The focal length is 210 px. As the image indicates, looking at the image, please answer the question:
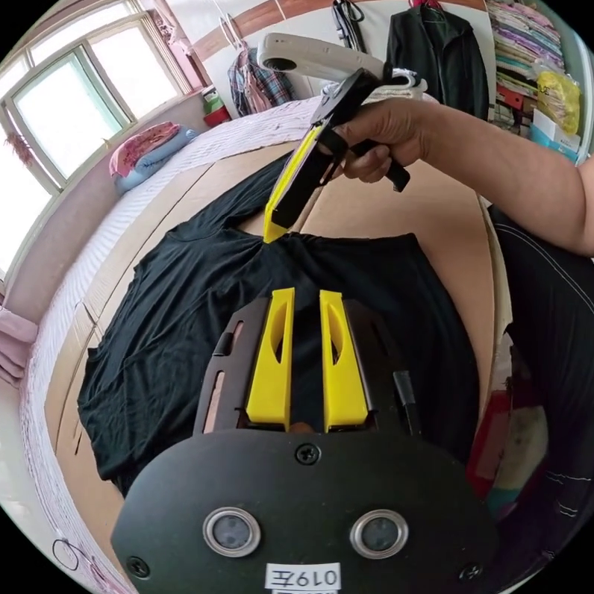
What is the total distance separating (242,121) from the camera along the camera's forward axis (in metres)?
1.180

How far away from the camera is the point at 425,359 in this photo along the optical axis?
0.639 ft

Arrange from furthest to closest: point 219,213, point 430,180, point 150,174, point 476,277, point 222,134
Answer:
point 150,174 → point 222,134 → point 219,213 → point 430,180 → point 476,277

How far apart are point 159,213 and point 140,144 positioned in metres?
1.345

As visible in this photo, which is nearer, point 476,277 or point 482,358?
point 482,358

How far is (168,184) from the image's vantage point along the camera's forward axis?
84.9 cm

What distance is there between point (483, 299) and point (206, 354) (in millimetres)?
381

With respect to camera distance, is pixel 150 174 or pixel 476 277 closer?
pixel 476 277

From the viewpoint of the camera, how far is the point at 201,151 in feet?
3.602

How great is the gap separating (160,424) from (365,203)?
49.4cm

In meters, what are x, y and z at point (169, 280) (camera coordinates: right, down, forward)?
(-0.278, -0.034, 0.410)

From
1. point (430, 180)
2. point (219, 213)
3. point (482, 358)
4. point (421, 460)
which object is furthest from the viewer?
point (219, 213)

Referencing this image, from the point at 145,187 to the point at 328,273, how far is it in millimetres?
1656

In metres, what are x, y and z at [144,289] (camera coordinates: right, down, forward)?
(-0.379, -0.017, 0.441)

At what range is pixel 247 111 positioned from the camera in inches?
65.55

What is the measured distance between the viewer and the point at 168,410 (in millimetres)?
254

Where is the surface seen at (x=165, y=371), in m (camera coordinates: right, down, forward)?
(-0.216, 0.123, 0.294)

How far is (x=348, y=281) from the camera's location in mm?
256

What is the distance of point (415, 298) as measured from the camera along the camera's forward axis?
0.225 metres

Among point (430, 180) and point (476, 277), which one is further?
point (430, 180)

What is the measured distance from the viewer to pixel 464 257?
234mm

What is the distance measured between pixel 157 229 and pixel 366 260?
0.699 m

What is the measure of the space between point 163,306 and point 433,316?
0.457m
